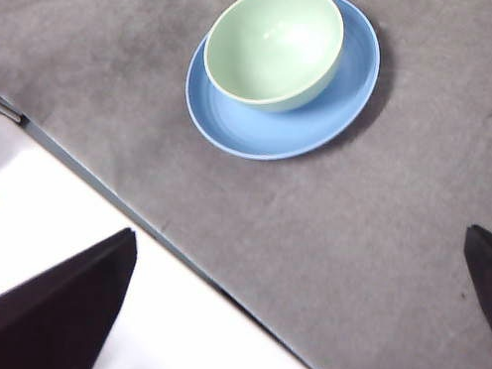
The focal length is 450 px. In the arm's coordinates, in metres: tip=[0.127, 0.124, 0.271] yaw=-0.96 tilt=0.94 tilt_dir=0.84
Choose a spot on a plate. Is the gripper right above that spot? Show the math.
Plate: at (247, 132)
Where the gripper would land: (398, 341)
Offset right in the picture ≈ -0.125 m
Offset up in the picture ≈ 0.185 m
Picture right, in the arm's axes = (cos(yaw), sin(yaw)) = (cos(-0.96), sin(-0.96)) = (0.574, -0.819)
Picture up, in the arm's axes = (-sin(yaw), cos(yaw)) = (0.819, 0.574)
Move = offset right × picture right + offset up × picture up = -0.125 × (0.574, -0.819) + 0.185 × (0.819, 0.574) = (0.080, 0.209) m
Target = tip + move = (0.127, 0.124) + (0.080, 0.209) = (0.207, 0.333) m
Length of the move = √(0.080² + 0.209²) = 0.224 m
Lined up (within 0.02 m)? 0.224 ≥ 0.02, so no
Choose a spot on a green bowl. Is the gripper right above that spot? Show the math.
Green bowl: at (274, 45)
Where the gripper would land: (398, 341)
Offset right in the picture ≈ -0.097 m
Offset up in the picture ≈ 0.280 m
Picture right, in the arm's axes = (cos(yaw), sin(yaw)) = (cos(-0.96), sin(-0.96)) = (0.574, -0.819)
Picture up, in the arm's axes = (-sin(yaw), cos(yaw)) = (0.819, 0.574)
Move = offset right × picture right + offset up × picture up = -0.097 × (0.574, -0.819) + 0.280 × (0.819, 0.574) = (0.174, 0.240) m
Target = tip + move = (0.127, 0.124) + (0.174, 0.240) = (0.301, 0.364) m
Length of the move = √(0.174² + 0.240²) = 0.296 m
Lined up (within 0.02 m)? 0.296 ≥ 0.02, so no
